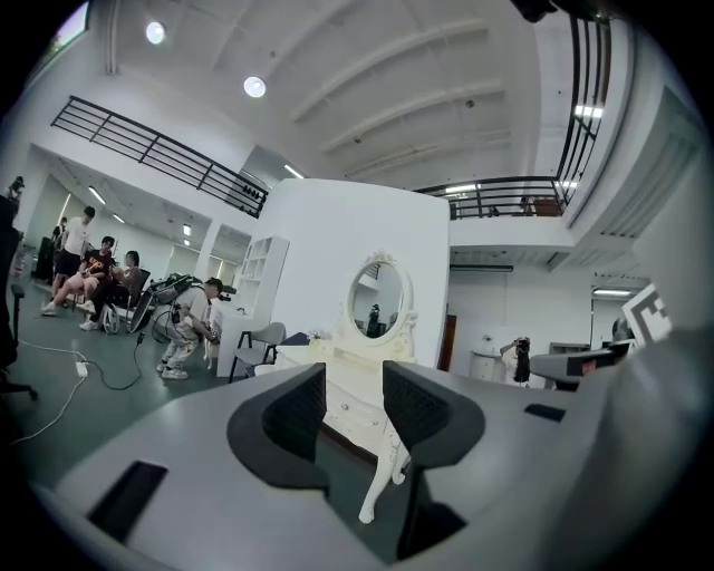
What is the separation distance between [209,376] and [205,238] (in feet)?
9.366

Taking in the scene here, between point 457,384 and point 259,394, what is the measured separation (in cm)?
9.8

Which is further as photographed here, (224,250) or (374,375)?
(224,250)

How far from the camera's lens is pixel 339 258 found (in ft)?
5.193

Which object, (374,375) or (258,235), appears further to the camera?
(258,235)

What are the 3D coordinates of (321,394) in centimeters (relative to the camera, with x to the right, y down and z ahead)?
(-2.2, 7.2, 9.8)

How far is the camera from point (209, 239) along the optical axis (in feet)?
9.444

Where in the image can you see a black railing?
[156,146]

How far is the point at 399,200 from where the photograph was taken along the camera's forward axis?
134.6 centimetres

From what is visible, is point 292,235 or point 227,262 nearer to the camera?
point 292,235

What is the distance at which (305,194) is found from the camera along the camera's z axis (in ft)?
8.030

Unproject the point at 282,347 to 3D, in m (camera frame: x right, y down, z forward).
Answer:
(-0.537, 0.475, 1.156)

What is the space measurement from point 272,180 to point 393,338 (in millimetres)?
5430

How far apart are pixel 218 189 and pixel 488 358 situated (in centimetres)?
644.6

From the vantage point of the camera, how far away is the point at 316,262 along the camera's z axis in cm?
178.6

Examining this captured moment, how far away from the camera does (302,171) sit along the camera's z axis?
15.098 ft

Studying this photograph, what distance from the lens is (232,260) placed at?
3.723 meters

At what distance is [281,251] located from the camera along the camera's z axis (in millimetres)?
2215
